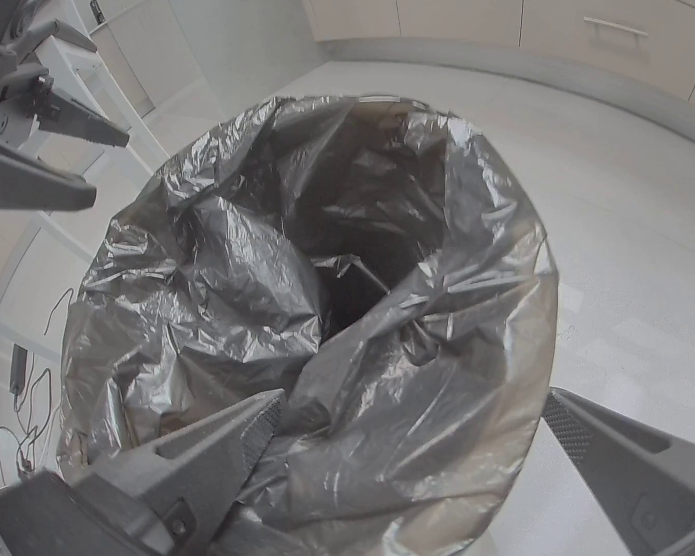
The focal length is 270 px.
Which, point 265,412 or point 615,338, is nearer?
point 265,412

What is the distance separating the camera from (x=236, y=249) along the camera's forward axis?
14.4 centimetres

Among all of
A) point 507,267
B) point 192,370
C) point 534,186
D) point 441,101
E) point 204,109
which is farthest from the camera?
point 204,109

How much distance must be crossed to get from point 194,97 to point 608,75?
134.9 cm

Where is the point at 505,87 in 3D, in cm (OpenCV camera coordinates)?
(40.5, -52.1, 53.6)

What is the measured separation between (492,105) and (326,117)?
0.600m

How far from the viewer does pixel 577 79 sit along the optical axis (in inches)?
16.42

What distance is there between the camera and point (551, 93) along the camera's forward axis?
1.566 feet

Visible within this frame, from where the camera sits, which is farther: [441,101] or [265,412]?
[441,101]

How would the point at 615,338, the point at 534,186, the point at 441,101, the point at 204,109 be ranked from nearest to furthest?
the point at 615,338
the point at 534,186
the point at 441,101
the point at 204,109

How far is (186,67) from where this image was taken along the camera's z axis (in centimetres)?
70.8

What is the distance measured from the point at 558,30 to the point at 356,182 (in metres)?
0.715

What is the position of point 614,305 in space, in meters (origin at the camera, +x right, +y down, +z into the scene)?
(0.329, 0.042, 0.232)

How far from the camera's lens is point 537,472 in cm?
19.2

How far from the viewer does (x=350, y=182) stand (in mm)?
152

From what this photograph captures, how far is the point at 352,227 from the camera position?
0.172 metres

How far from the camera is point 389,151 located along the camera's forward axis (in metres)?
0.130

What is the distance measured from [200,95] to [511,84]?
1.047m

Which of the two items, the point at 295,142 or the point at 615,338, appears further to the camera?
the point at 615,338

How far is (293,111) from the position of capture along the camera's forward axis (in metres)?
0.145

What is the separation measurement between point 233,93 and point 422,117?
97.1cm

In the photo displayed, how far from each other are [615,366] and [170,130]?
1604 mm

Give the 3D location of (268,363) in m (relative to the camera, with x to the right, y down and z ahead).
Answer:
(-0.039, 0.041, 0.130)
